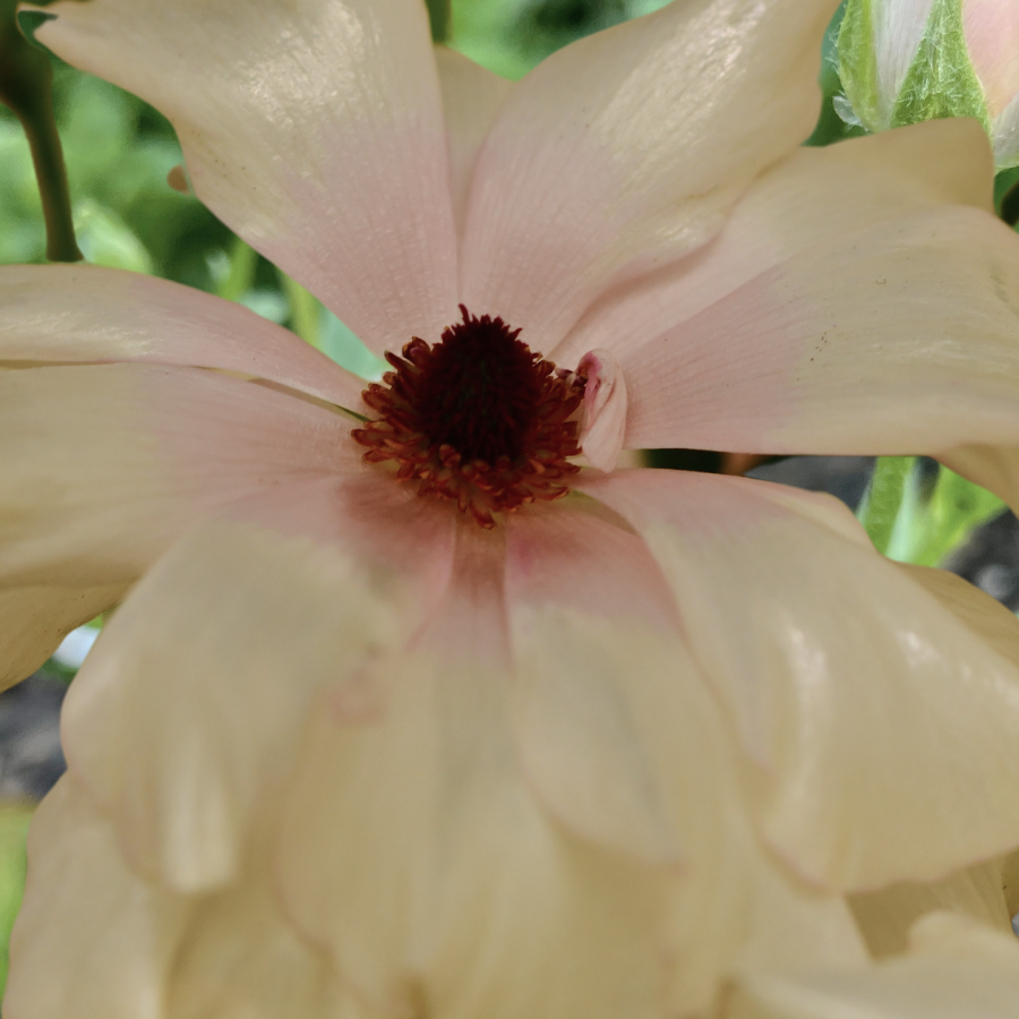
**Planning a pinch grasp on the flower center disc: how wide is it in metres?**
The flower center disc: about 0.016 meters.

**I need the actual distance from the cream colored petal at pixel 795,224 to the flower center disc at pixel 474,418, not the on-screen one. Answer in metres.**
Just about 0.029 meters.

